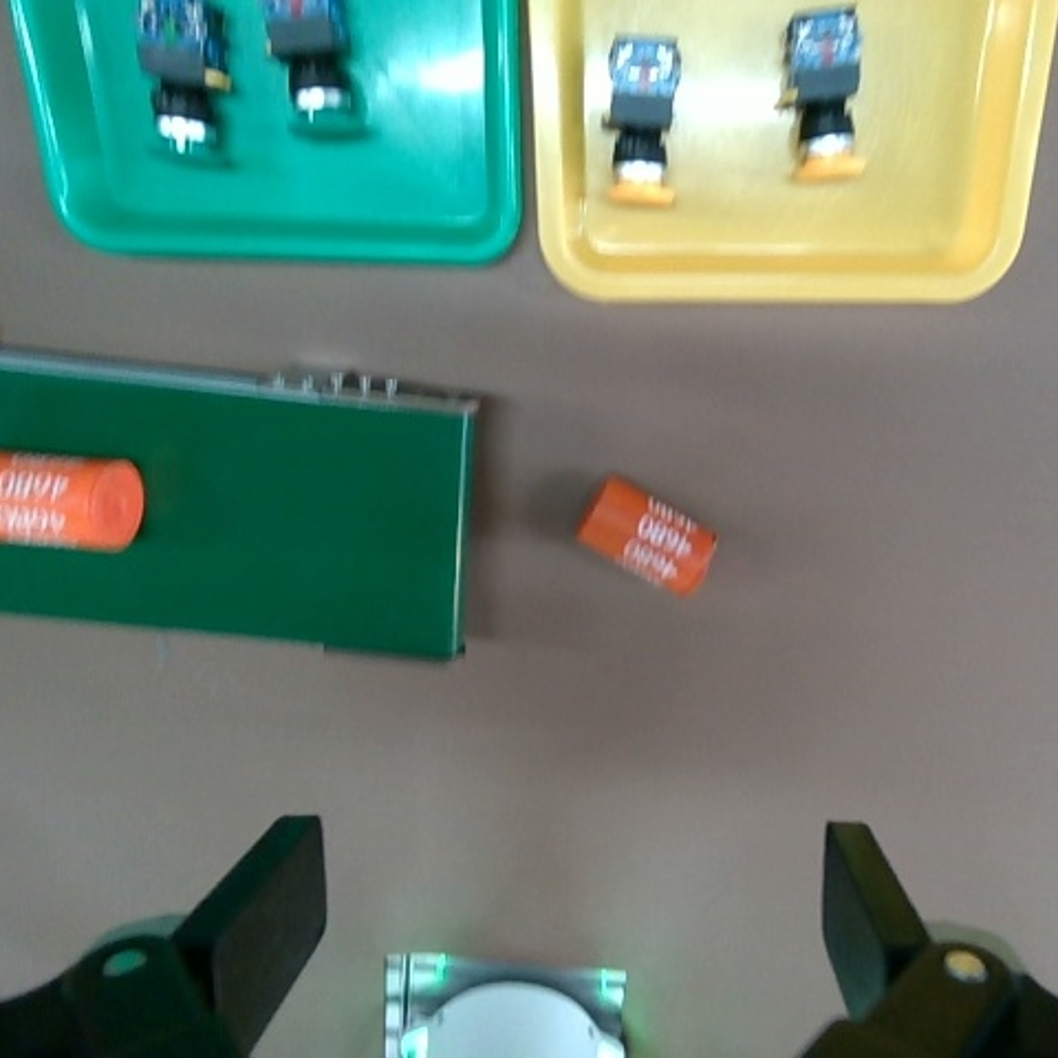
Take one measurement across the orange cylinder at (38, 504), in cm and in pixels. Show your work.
Actual size ~ 4.8 cm
Opposite edges: (36, 544), (42, 454)
Apparent size = sqrt((42 - 36)**2 + (544 - 454)**2) = 90 px
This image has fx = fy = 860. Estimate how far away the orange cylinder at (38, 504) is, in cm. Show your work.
Depth = focal length * actual size / apparent size = 860 * 4.8 / 90 = 45.9 cm
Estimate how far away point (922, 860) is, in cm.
66.2
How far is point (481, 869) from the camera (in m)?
0.661
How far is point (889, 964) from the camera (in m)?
0.113
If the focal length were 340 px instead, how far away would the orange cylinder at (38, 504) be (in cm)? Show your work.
Depth = focal length * actual size / apparent size = 340 * 4.8 / 90 = 18.1 cm
